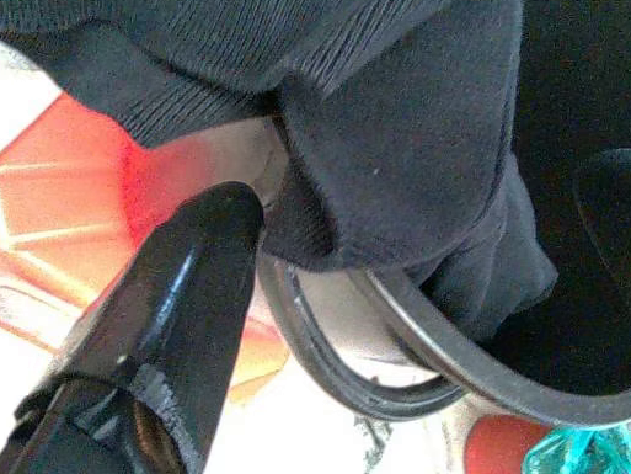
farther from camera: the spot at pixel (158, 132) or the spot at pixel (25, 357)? The spot at pixel (25, 357).
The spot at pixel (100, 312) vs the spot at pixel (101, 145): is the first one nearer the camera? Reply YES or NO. YES.
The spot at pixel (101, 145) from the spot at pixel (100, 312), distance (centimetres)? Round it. 34 centimetres.
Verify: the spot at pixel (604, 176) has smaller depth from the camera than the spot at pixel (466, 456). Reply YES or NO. YES.
